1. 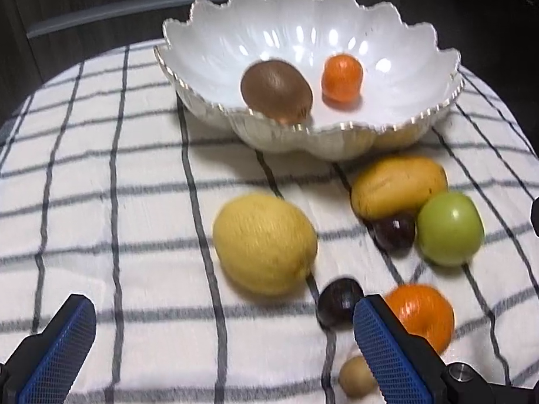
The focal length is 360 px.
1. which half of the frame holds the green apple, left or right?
right
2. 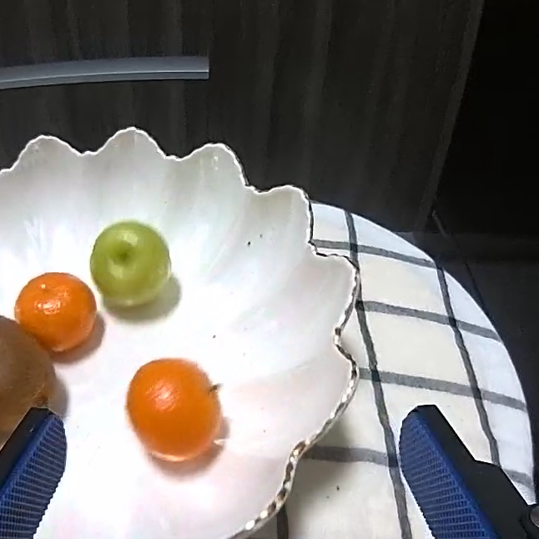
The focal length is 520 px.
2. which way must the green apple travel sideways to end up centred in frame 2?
right
